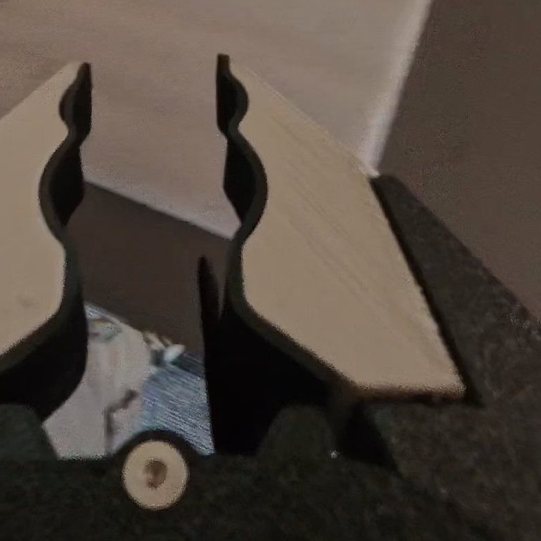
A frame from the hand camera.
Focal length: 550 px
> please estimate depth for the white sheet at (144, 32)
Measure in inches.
7.1 in
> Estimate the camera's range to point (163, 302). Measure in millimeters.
184 mm
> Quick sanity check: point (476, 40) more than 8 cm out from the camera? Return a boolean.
True
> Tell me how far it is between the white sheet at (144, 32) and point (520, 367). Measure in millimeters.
158 mm
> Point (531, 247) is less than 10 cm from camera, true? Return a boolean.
False
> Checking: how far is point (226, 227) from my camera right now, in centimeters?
18.4 cm
